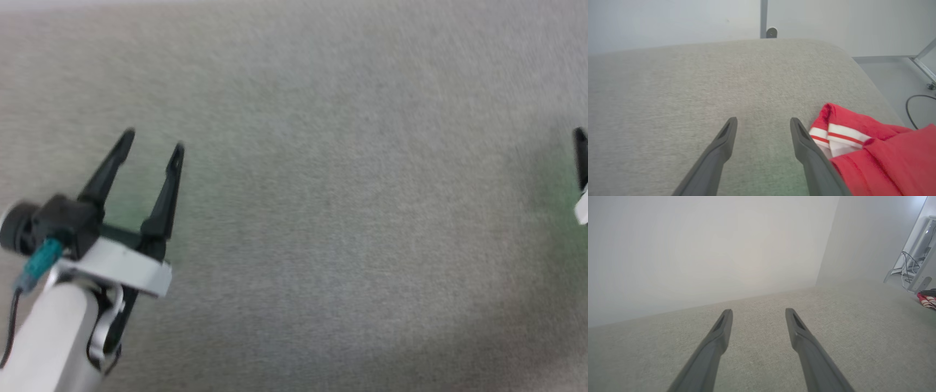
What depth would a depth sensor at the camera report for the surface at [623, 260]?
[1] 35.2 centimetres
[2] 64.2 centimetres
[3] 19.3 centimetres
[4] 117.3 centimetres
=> 1
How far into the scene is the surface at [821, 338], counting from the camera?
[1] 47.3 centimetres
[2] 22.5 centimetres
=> 2
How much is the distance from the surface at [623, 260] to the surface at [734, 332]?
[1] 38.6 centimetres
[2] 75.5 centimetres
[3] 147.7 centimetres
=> 1
